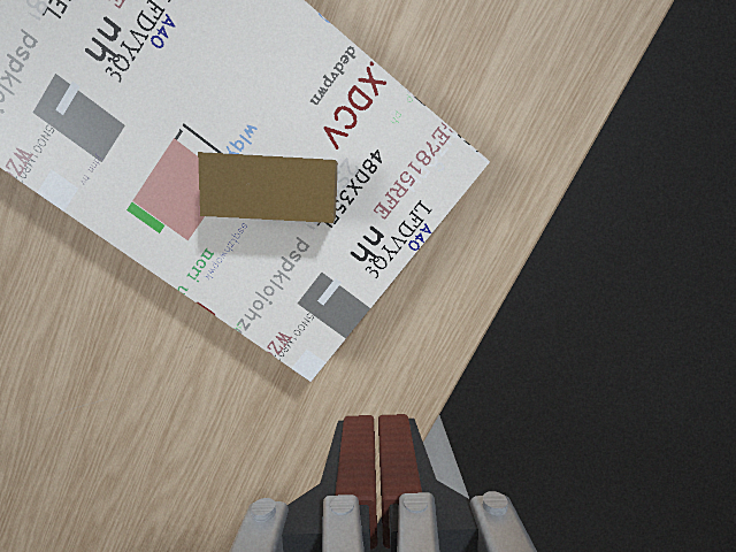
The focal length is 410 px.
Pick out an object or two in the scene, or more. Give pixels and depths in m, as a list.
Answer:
- book (229, 87): 0.194 m
- block (267, 188): 0.181 m

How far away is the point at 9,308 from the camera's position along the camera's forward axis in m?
0.246

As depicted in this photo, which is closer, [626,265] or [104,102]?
[104,102]

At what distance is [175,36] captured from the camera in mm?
188

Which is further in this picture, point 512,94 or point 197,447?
point 197,447

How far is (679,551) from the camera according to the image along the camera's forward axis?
4.141 ft

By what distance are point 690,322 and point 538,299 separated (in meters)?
0.425

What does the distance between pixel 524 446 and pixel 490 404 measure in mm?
174

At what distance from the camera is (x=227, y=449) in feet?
0.889

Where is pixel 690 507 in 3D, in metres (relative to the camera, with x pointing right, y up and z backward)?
(0.974, -0.700, -1.227)

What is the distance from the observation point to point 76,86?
0.192m

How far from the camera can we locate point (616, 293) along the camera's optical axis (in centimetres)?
107.1

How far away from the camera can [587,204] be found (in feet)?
3.338

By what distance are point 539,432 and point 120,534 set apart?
1.128 meters

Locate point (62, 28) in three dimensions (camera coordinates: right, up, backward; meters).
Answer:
(-0.140, 0.114, -0.186)

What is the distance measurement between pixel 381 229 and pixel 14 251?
217 millimetres

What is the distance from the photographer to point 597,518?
122.7 cm

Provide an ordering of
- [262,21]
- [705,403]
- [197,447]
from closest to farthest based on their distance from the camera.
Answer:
[262,21] → [197,447] → [705,403]
